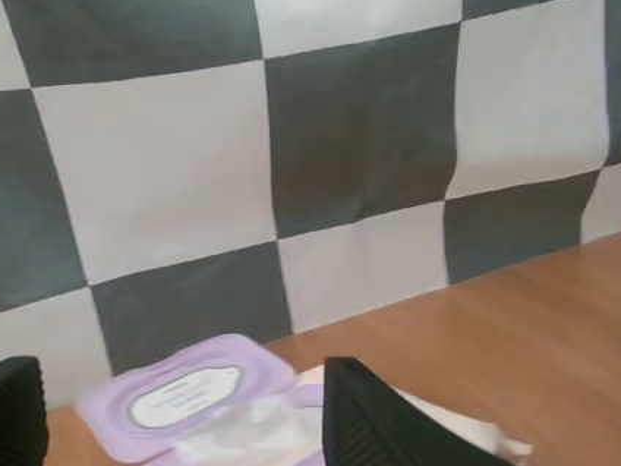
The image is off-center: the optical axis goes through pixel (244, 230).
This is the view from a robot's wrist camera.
xyz of the white oval label relative to the camera, in millimeters, axes x right, y up, z backward. Answer: (-24, -87, -312)
Estimate the offset from the camera to the lid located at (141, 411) in millimeters, expressed along x right, y up, z backward. Answer: (-53, -94, -295)
